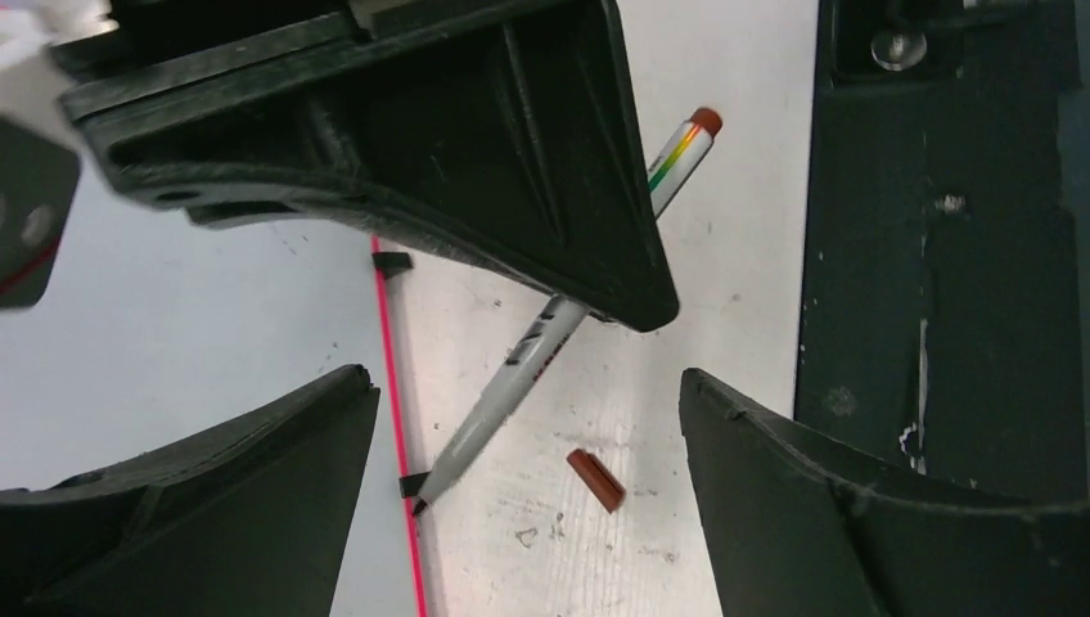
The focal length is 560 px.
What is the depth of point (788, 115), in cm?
35.9
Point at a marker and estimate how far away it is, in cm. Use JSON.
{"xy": [554, 327], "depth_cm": 14.4}
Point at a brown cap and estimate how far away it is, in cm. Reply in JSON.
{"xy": [595, 476], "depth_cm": 33.4}
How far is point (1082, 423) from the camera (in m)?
0.276
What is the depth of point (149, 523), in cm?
6.6
